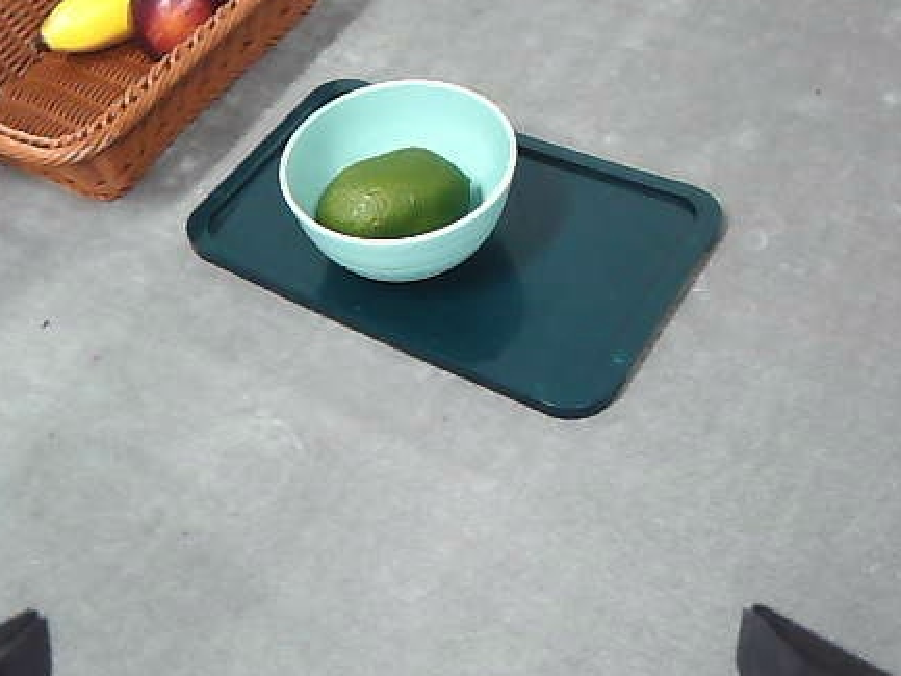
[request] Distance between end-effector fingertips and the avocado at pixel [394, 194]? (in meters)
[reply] 0.372
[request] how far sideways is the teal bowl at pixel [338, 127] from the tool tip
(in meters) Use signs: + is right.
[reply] -0.030
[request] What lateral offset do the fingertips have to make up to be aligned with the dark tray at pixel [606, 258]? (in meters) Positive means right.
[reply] 0.112
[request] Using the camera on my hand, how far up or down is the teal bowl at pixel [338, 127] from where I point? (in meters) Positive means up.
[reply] 0.033
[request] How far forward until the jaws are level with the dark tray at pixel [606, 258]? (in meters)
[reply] 0.384
